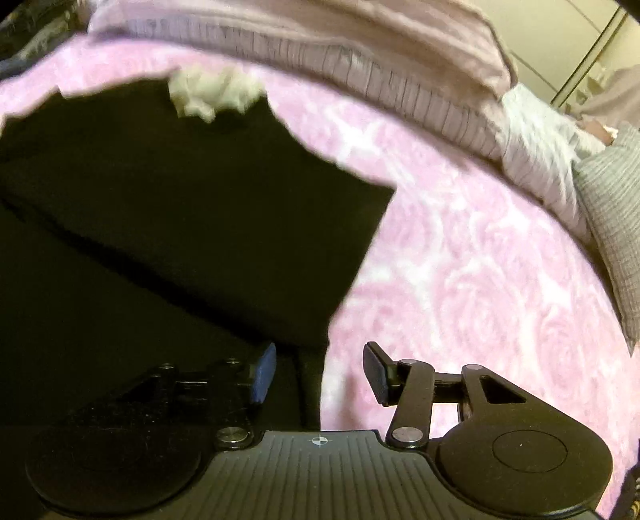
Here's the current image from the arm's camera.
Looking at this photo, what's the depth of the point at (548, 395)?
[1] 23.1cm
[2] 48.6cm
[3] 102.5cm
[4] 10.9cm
1
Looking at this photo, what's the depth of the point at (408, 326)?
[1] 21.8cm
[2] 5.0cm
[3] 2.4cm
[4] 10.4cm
1
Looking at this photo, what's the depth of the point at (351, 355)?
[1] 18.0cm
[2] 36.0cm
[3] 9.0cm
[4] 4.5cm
1
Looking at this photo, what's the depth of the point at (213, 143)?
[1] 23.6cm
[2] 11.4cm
1
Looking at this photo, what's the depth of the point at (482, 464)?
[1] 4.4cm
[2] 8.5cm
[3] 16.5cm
1
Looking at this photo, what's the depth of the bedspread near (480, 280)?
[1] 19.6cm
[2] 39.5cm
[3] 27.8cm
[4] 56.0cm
3
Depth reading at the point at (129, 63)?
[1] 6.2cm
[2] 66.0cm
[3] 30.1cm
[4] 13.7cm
3
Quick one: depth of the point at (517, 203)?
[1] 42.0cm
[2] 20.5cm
1
